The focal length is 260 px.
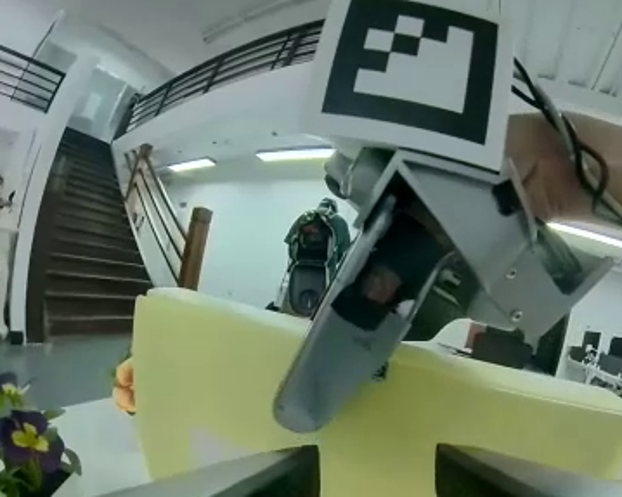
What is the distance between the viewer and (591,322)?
2.48 meters

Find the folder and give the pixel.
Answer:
[510, 426]

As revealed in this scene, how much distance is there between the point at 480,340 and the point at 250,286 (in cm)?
301.1

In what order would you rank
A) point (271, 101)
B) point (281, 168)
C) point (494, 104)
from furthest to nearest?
1. point (281, 168)
2. point (271, 101)
3. point (494, 104)

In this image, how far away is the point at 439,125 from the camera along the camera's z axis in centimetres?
9.6

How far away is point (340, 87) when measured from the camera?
0.351 ft

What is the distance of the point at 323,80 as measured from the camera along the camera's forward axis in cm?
10.9

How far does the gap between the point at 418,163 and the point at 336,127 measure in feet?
0.12

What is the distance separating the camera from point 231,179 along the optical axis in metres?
4.46

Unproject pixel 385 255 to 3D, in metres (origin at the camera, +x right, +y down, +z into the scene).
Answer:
(0.032, 0.002, 0.111)

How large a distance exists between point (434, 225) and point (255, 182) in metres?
4.28

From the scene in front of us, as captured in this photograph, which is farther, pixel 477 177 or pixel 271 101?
pixel 271 101

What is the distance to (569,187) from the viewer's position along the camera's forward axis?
0.10 m

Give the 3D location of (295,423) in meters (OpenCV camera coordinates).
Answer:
(-0.012, 0.087, 0.116)

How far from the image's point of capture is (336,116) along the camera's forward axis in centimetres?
10.8

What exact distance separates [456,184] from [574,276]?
0.296ft

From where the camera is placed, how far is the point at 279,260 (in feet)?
11.84
